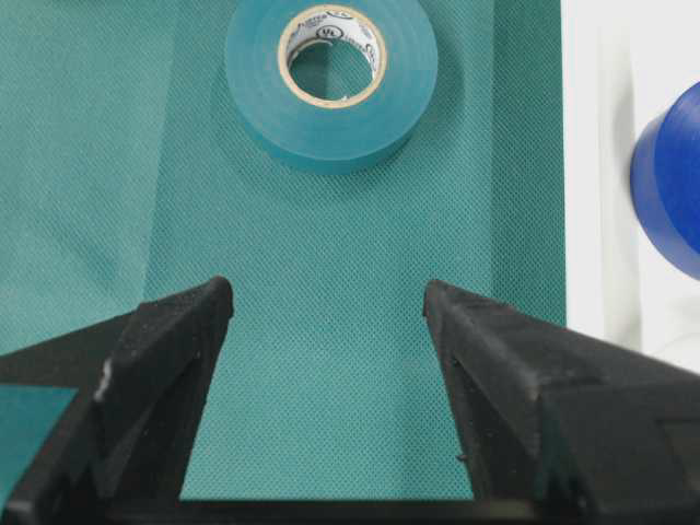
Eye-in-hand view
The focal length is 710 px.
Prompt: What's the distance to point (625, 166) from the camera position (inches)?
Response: 10.2 in

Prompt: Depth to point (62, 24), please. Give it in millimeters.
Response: 256 mm

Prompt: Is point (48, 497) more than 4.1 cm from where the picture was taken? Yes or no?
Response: yes

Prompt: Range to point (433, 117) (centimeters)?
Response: 25.8 cm

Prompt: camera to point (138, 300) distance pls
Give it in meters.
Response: 0.242 m

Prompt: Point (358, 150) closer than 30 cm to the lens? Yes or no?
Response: yes

